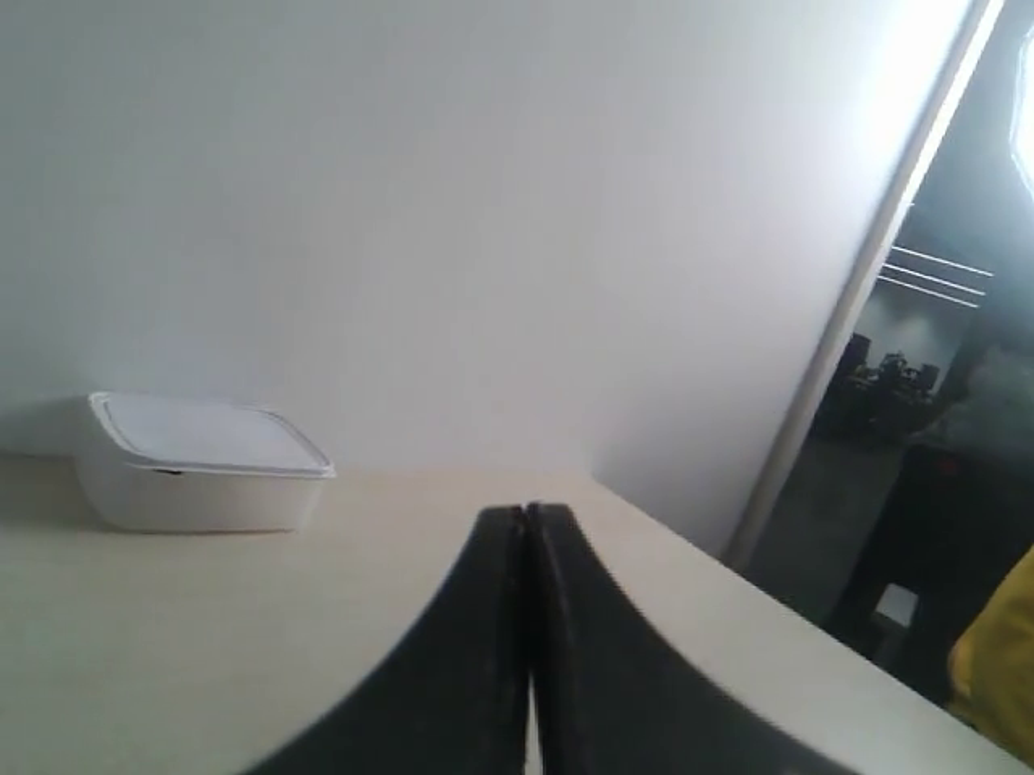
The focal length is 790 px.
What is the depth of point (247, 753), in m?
0.437
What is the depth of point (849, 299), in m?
1.399
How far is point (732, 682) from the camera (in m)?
0.735
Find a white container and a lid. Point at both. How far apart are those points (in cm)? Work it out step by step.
White container: at (163, 464), depth ≈ 59.2 cm
Lid: at (181, 435), depth ≈ 64.4 cm
Gap across the image ≈ 1.8 cm
Depth gap = 64.4 - 59.2 = 5.2 cm
Straight-line distance = sqrt(gap across the image^2 + depth gap^2) = sqrt(1.8^2 + 5.2^2) = 5.5 cm
